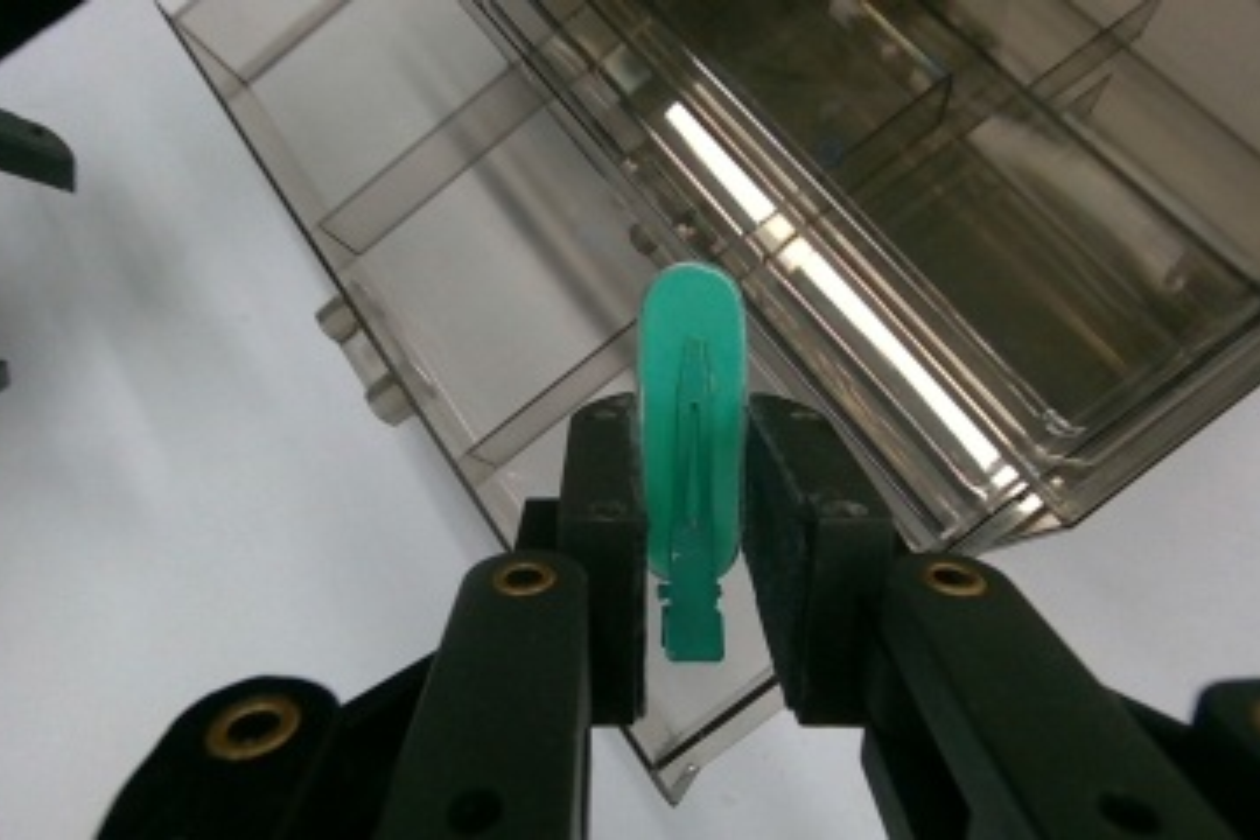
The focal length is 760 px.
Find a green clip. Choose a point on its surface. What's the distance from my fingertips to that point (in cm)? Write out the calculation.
Where the fingertips would meet: pixel (692, 463), depth ≈ 11.2 cm
Green clip: pixel (691, 323), depth ≈ 9.7 cm
Forward = object depth - fingertip depth = 9.7 - 11.2 = -1.5 cm
Right of the fingertips ≈ -0.1 cm
Down from the fingertips ≈ -1.9 cm
Straight-line distance = sqrt(forward^2 + right^2 + down^2) = sqrt((-1.5)^2 + (-0.1)^2 + (-1.9)^2) = 2.4 cm
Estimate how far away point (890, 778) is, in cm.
7.0
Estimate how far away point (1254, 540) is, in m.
0.205
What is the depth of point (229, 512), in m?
0.262
